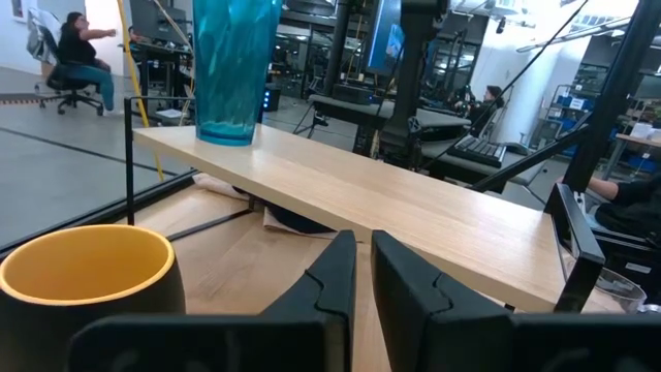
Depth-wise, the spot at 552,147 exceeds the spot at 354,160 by 28.1 cm.
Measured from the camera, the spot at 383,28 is 105.7 cm away.
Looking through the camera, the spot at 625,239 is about 74.3 cm away.
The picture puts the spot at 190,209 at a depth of 51.4 cm.
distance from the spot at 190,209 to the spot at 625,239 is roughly 91.0 cm
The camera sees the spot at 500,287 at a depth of 20.4 cm.
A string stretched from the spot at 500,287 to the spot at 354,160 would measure 23.7 cm.
